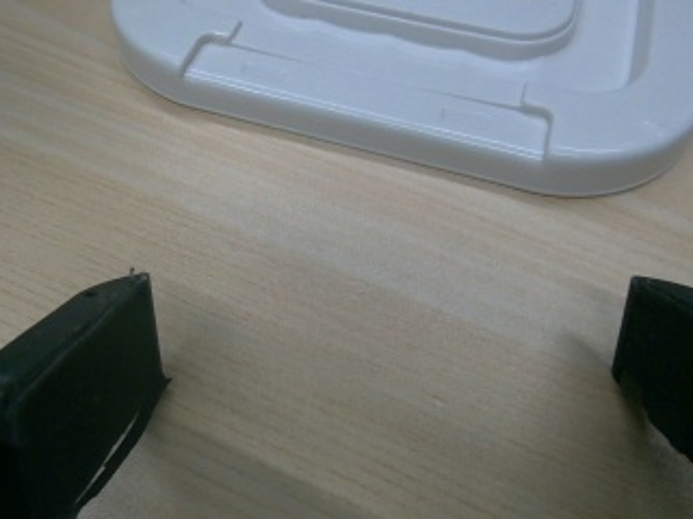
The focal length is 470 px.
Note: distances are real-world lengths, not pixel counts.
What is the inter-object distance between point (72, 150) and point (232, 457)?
0.298ft

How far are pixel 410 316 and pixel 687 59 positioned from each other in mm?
100

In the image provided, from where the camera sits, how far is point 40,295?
10.5cm

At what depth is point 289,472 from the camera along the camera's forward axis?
3.47 inches

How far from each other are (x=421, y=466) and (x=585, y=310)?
5.0 cm

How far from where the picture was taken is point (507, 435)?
0.091 metres

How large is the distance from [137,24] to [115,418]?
0.353ft

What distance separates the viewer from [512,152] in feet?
0.362

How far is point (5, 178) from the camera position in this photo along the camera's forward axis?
12.0 centimetres

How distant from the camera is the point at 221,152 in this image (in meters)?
0.123

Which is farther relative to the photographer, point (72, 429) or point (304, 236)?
point (304, 236)

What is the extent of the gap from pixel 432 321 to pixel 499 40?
8.1cm

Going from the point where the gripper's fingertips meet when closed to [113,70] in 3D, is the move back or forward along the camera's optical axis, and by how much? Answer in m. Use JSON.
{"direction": "forward", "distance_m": 0.025}

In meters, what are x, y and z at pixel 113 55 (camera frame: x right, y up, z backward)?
(-0.070, 0.062, -0.140)

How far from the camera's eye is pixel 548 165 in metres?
0.109

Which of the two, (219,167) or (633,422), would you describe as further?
(219,167)

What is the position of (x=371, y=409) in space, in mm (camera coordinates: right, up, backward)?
(5, -30, -94)

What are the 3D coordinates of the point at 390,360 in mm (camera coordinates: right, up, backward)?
(9, -21, -98)

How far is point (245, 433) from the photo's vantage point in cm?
9.1

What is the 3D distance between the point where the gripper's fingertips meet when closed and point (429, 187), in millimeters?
28

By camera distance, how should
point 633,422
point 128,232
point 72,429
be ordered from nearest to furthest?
point 72,429 < point 633,422 < point 128,232

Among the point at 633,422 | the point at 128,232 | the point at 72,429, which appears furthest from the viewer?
the point at 128,232

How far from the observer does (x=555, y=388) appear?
95mm

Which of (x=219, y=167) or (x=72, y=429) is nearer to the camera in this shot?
(x=72, y=429)

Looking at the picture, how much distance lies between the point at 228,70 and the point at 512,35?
77 mm

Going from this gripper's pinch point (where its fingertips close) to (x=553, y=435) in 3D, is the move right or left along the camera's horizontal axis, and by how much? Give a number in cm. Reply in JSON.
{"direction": "right", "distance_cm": 3.2}

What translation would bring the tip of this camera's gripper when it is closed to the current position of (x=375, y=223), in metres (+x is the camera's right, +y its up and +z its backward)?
(-0.001, 0.015, -0.001)
